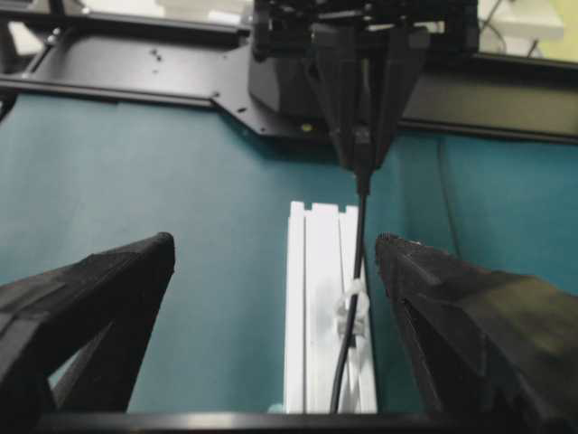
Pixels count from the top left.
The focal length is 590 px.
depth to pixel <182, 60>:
72.8 cm
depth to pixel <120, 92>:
65.1 cm
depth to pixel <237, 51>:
71.1 cm
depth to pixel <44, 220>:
51.2 cm
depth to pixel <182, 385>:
41.1 cm
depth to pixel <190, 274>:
48.3 cm
